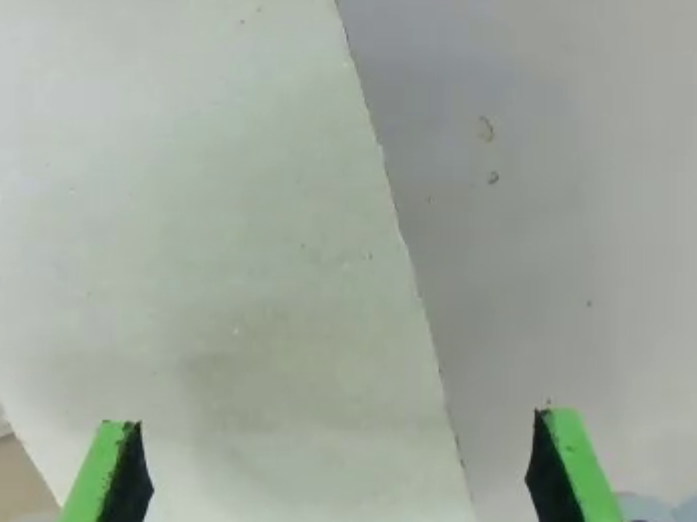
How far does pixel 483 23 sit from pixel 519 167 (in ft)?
0.216

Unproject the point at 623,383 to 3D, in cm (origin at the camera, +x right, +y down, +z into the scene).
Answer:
(15.1, 6.7, 37.4)

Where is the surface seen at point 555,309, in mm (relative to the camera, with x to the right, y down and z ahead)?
(101, 24, 343)

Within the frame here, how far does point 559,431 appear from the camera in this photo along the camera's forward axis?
0.132 meters

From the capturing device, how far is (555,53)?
0.299m

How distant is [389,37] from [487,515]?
10.25 inches

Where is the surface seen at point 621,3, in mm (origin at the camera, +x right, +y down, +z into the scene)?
(126, -116, 299)

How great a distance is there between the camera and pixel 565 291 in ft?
1.120

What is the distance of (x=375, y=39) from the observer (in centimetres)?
27.8

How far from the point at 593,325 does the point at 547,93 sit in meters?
0.123

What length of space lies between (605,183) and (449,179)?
82 millimetres

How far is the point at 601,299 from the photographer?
1.146ft

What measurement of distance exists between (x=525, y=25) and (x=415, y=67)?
0.054 metres

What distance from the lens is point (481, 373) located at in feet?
1.130

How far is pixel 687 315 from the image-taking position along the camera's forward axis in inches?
14.61

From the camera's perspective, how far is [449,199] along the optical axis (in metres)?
0.308

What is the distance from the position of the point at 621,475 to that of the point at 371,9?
0.997 feet

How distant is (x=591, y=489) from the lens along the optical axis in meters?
0.114
